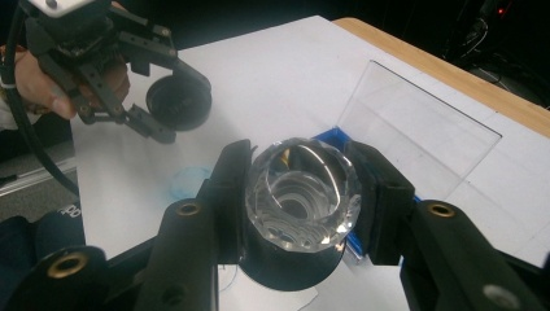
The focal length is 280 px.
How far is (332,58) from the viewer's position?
0.47 meters

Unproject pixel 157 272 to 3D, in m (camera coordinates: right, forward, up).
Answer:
(-0.022, 0.052, -0.022)

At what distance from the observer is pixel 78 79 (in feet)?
0.74

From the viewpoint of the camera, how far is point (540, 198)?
0.28 m

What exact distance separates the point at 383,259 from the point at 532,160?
1.148 ft

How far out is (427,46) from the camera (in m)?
1.47

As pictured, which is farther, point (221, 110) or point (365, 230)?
point (221, 110)

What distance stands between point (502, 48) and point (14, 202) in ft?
8.04

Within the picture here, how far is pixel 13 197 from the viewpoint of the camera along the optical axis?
1.05m

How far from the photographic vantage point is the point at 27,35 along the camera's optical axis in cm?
20.6

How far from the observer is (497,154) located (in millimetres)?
321

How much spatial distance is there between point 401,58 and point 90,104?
49.4 cm

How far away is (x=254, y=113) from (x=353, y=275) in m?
0.23

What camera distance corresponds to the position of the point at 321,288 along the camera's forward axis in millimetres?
222

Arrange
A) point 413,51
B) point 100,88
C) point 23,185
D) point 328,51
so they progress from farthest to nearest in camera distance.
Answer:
point 23,185, point 413,51, point 328,51, point 100,88

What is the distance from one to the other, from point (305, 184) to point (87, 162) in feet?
1.04

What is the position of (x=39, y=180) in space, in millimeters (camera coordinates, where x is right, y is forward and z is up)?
(-925, 1101, -100)

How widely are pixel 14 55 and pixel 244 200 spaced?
27.9cm

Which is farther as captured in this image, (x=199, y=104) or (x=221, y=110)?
(x=221, y=110)

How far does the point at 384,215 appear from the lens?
0.251ft

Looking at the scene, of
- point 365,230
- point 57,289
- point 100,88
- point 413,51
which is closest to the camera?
point 57,289

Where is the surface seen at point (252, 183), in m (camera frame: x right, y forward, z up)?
(-0.007, 0.088, -0.009)

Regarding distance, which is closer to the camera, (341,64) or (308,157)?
(308,157)
